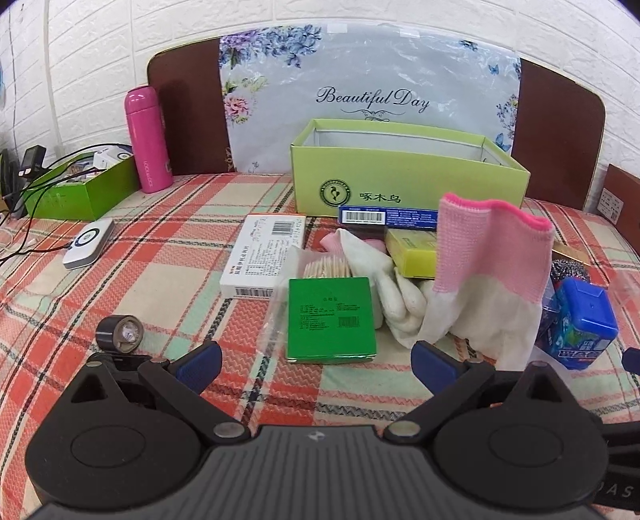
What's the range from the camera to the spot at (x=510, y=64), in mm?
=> 302 millimetres
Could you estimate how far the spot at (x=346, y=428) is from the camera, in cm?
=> 6.0 centimetres
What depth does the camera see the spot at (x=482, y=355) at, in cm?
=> 19.4 centimetres
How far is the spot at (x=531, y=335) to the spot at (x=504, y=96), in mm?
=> 410 millimetres
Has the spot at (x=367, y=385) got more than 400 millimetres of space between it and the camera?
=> no
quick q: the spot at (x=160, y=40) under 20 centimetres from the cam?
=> no
